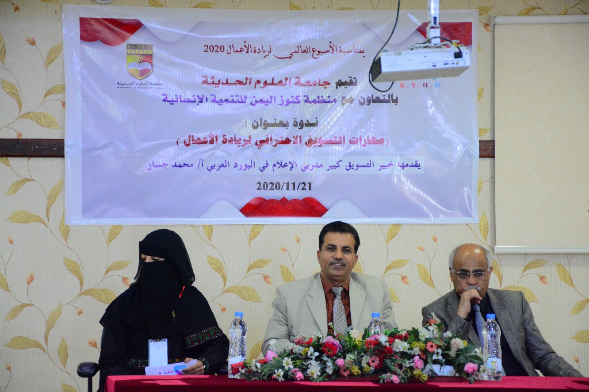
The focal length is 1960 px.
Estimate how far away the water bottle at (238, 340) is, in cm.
740.0
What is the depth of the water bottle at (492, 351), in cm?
727.0
